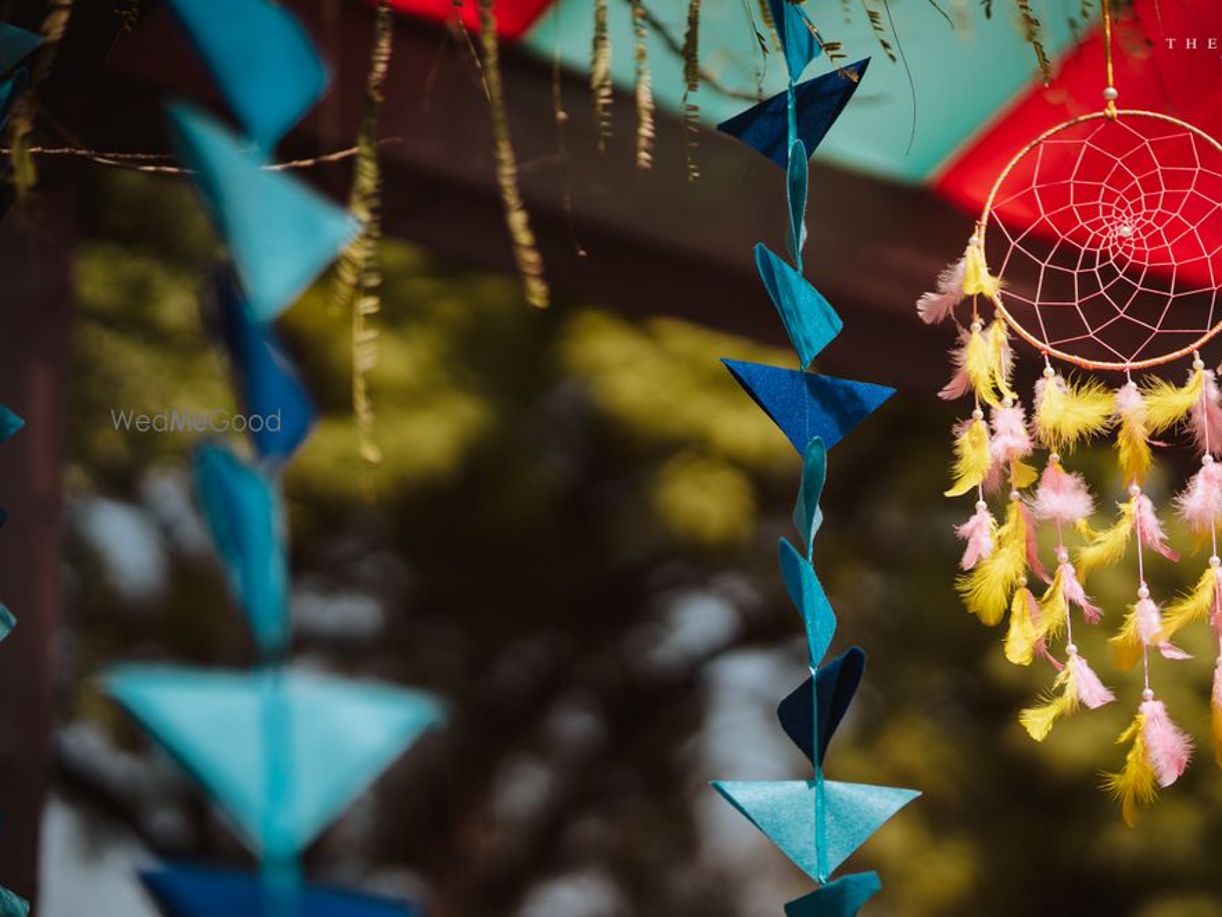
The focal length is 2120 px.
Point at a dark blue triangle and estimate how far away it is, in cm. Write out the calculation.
Position in the image: (262, 378)
Opposite edges: (221, 271), (291, 455)
Apparent size = √((291 - 221)² + (455 - 271)²) = 197 px
Actual size ≈ 7.8 cm
Depth = focal length × actual size / apparent size = 2120 × 7.8 / 197 = 83.9 cm
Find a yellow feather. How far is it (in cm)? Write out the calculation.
Position in the image: (997, 570)
Opposite edges: (978, 618), (1020, 504)
Apparent size = √((1020 - 978)² + (618 - 504)²) = 121 px
Actual size ≈ 7.1 cm
Depth = focal length × actual size / apparent size = 2120 × 7.1 / 121 = 124.4 cm
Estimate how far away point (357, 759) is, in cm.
82.9
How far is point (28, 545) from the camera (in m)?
1.738
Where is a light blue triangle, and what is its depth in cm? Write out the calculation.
Position in the image: (275, 742)
Opposite edges: (108, 692), (394, 759)
Apparent size = √((394 - 108)² + (759 - 692)²) = 294 px
Actual size ≈ 11.4 cm
Depth = focal length × actual size / apparent size = 2120 × 11.4 / 294 = 82.2 cm
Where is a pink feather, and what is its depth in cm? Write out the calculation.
Position in the image: (1164, 742)
Opposite edges: (1151, 699), (1174, 783)
Apparent size = √((1174 - 1151)² + (783 - 699)²) = 87 px
Actual size ≈ 4.9 cm
Depth = focal length × actual size / apparent size = 2120 × 4.9 / 87 = 119.4 cm
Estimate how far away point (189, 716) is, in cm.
82.2
